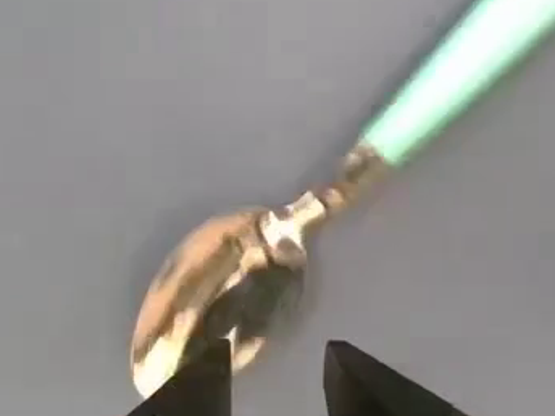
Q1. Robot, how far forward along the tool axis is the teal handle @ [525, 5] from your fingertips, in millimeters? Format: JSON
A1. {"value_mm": 40}

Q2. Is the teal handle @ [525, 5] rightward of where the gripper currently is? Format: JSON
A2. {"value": true}

